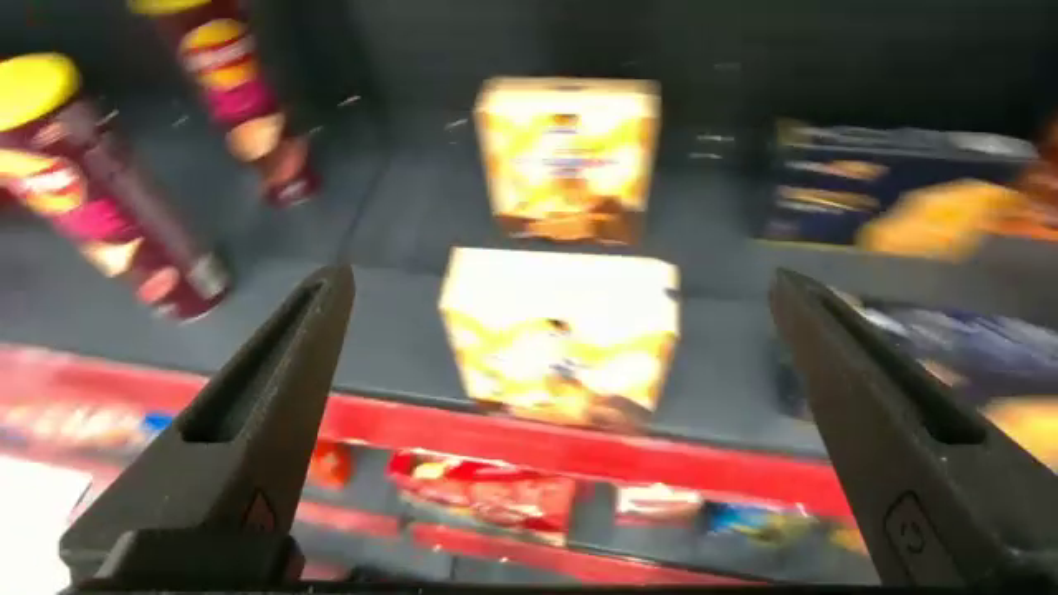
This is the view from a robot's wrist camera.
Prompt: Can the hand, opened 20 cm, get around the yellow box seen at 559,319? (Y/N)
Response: Y

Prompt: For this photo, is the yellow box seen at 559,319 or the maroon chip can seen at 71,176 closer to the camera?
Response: the yellow box

